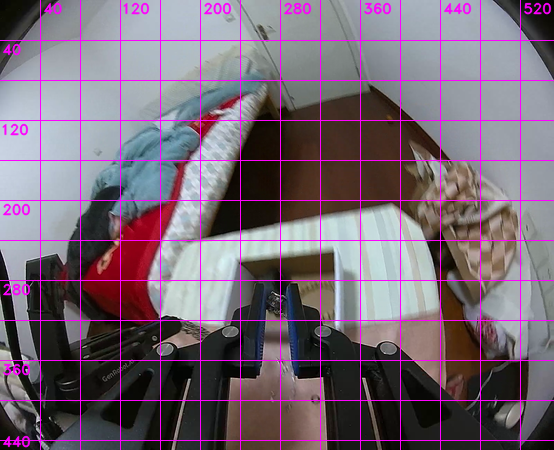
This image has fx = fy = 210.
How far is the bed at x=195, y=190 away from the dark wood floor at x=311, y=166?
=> around 81.1 centimeters
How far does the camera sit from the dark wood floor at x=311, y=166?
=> around 128.0 centimeters
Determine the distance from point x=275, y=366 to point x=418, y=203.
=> around 72.3 centimeters
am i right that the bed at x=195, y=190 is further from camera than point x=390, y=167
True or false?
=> false
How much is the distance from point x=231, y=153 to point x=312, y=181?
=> around 51.7 centimeters
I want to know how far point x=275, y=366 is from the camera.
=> around 29.5 centimeters
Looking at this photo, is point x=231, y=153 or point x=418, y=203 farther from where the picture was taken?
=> point x=231, y=153
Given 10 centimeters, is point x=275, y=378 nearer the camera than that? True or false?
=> false
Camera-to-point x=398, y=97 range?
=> around 116.5 centimeters
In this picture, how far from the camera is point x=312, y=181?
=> around 119.6 centimeters
